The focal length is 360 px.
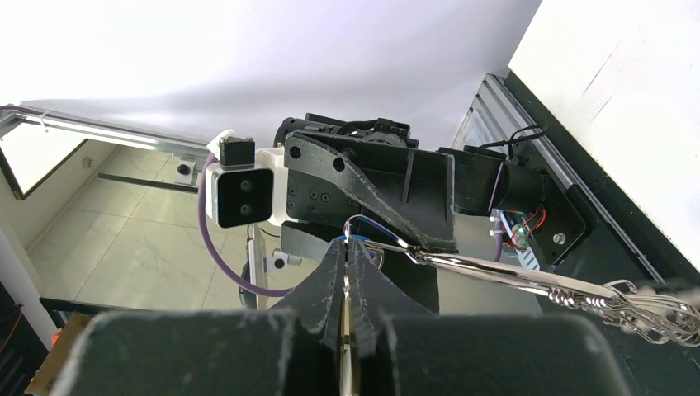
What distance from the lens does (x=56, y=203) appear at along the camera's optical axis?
278.3 cm

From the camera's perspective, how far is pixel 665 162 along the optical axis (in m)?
0.314

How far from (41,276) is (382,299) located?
3308 mm

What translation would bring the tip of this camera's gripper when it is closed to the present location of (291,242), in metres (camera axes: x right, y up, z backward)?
(-0.038, -0.010, -0.089)

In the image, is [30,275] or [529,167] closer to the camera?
[529,167]

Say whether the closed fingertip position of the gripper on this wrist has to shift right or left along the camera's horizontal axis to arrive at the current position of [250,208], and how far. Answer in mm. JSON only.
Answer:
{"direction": "left", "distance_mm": 69}

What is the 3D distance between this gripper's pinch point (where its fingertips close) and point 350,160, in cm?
6.9

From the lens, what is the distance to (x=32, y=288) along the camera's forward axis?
2.376m

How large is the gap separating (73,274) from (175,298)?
75.0cm

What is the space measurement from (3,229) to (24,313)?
0.789m

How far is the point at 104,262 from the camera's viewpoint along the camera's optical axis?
262.4cm

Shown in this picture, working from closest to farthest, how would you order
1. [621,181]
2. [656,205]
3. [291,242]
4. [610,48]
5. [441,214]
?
[441,214]
[291,242]
[656,205]
[621,181]
[610,48]

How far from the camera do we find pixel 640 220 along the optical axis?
0.330m

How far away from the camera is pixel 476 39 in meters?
0.636

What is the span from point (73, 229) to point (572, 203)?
337.0 cm

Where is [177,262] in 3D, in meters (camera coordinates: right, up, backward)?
(-1.328, -0.471, -2.712)

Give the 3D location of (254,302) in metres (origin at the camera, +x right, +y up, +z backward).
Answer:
(-0.165, -0.174, -0.612)

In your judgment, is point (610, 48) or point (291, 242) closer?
point (291, 242)

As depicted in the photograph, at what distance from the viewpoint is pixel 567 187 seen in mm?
424

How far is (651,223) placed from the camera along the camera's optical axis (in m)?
0.319

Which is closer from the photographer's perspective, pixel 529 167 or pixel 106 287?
pixel 529 167

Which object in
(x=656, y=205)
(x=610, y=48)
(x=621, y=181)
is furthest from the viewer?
(x=610, y=48)

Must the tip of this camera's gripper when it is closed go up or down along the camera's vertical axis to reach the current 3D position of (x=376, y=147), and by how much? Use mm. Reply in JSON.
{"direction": "up", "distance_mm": 50}

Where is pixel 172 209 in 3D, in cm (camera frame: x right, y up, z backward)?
(-150.1, -7.4, -299.5)

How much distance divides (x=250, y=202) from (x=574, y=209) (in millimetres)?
360

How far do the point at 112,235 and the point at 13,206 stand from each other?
61.5 cm

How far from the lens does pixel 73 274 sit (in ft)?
8.337
